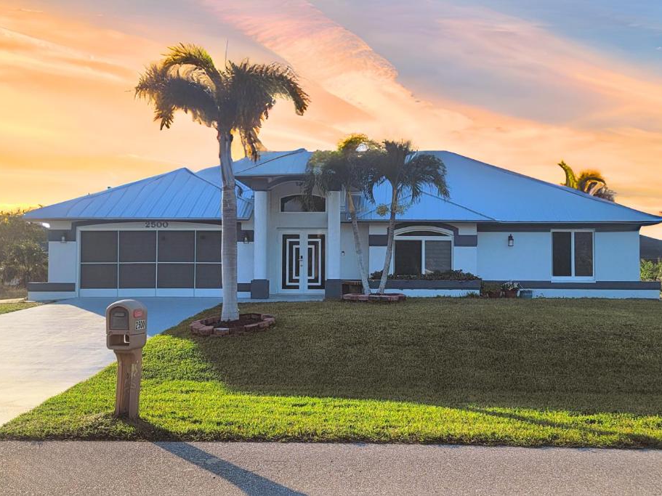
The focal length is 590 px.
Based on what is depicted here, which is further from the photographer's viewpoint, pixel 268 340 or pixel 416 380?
pixel 268 340

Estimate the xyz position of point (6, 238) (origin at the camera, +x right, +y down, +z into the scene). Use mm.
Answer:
(-17818, -521, 32391)

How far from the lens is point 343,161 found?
1636cm

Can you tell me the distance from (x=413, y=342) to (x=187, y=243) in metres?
12.1

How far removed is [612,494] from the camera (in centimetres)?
476

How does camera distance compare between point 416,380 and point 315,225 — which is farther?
point 315,225

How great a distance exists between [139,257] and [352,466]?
17.3 meters

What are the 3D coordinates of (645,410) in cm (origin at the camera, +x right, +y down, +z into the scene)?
(408, 211, 760)

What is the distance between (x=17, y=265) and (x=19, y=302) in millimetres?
11453

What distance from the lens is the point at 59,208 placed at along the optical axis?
69.0 ft

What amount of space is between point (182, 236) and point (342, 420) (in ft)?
50.4

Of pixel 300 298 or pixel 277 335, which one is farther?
pixel 300 298

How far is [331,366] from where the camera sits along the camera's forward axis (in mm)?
9859

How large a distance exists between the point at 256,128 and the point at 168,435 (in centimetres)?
815

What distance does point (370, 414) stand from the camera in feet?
23.4

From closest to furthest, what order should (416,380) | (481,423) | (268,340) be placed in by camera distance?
(481,423) → (416,380) → (268,340)

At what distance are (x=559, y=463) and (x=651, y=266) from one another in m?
26.9

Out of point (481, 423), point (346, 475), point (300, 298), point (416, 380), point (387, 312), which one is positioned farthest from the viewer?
point (300, 298)

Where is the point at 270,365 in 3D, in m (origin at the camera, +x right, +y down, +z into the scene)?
(-1.02, 1.99, 9.95)

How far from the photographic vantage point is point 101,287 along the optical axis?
69.2 ft

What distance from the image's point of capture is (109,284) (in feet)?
69.2

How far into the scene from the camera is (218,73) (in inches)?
483

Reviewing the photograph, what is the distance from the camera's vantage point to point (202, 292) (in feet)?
68.6
